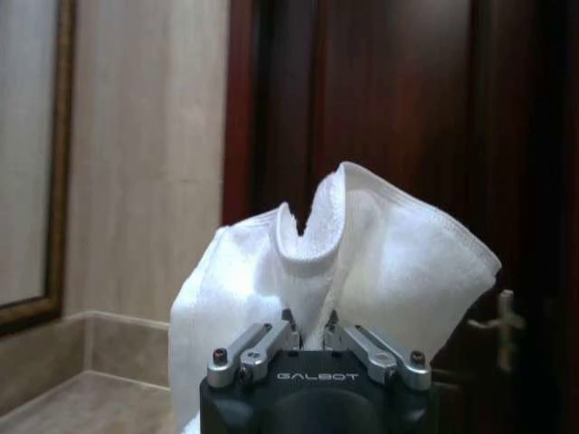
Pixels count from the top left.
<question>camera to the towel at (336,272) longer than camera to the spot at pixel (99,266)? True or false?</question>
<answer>false</answer>
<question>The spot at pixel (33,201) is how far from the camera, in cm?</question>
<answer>82.3cm</answer>
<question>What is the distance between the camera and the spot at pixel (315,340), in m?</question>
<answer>0.192m</answer>
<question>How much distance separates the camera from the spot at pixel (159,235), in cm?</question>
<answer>78.2cm</answer>
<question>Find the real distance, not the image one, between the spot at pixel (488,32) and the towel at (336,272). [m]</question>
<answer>0.786m</answer>
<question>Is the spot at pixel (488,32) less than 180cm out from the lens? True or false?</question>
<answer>true</answer>
